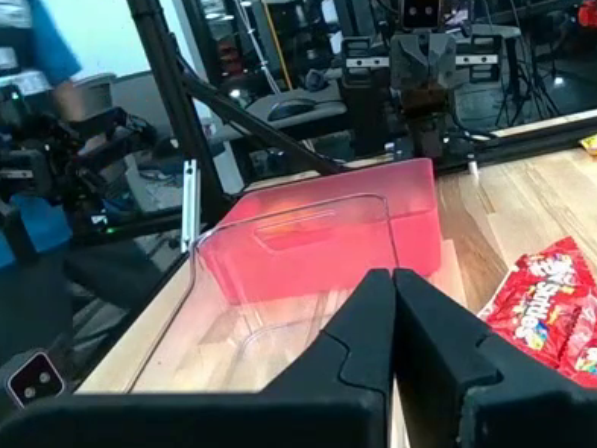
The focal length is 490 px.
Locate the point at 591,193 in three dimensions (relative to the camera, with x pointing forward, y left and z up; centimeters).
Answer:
(53.2, -33.7, 3.5)

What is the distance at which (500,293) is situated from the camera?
359 millimetres

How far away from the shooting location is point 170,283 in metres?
0.648

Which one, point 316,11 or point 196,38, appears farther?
point 196,38

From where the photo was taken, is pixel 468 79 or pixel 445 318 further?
pixel 468 79

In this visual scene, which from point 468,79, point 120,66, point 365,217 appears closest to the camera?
point 365,217

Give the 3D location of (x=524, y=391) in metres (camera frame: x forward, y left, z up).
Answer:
(0.055, -0.026, -0.019)

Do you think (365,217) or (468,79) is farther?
(468,79)

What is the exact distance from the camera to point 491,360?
0.064 metres

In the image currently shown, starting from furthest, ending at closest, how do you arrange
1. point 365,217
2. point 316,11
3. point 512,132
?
point 316,11, point 512,132, point 365,217

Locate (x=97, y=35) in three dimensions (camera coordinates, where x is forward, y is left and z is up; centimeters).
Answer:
(294.1, 115.3, 109.6)

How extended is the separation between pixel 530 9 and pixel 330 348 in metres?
3.771

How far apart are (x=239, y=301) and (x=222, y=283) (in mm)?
30

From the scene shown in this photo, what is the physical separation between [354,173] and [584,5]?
2.657 meters

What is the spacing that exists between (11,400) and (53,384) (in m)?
0.036

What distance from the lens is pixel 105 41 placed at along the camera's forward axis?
299.0 centimetres

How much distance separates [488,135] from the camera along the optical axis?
0.810 m

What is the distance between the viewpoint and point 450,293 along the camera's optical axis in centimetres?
43.7

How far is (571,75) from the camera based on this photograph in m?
3.220

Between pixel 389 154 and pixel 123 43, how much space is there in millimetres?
2738

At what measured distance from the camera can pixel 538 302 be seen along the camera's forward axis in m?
0.331

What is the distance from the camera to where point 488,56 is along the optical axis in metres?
0.532

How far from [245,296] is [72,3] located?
285.3cm
